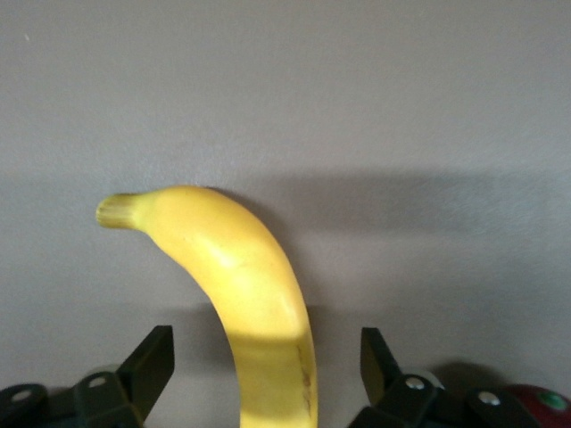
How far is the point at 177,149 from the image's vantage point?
0.18 metres

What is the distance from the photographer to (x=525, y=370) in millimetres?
172

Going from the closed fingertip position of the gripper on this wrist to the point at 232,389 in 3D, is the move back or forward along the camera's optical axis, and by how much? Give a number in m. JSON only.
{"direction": "forward", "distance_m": 0.019}

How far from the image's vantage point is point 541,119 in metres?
0.17

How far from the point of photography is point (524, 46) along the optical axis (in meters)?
0.16

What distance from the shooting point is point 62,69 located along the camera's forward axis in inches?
6.97

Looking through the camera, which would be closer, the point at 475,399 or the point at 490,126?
the point at 475,399

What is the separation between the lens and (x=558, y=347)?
0.561 ft

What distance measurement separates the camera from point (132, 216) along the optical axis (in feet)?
0.53

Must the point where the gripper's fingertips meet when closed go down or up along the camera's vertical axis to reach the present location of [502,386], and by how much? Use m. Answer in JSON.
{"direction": "down", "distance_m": 0.023}

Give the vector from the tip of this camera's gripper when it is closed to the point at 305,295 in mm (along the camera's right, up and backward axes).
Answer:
(19, 22, -13)

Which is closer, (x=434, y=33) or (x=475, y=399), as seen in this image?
(x=475, y=399)

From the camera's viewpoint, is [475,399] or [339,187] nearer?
[475,399]

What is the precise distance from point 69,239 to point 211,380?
0.11 metres

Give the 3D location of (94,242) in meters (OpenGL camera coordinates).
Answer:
(-0.103, -0.013, -0.183)

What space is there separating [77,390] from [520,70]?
0.729 feet

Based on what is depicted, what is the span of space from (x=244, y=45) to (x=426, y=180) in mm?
113

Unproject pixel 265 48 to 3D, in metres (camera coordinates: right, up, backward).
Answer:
(-0.011, 0.084, -0.170)

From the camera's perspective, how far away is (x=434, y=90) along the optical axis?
167 mm

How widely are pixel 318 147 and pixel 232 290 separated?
3.17 inches

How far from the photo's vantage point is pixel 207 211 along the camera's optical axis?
151 mm

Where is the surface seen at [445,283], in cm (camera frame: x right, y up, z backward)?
(7.9, -3.3, -17.3)

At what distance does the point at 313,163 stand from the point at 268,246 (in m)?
0.05

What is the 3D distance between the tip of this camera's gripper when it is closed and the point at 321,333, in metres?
0.03

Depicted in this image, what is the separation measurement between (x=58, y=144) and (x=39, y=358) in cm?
11.7
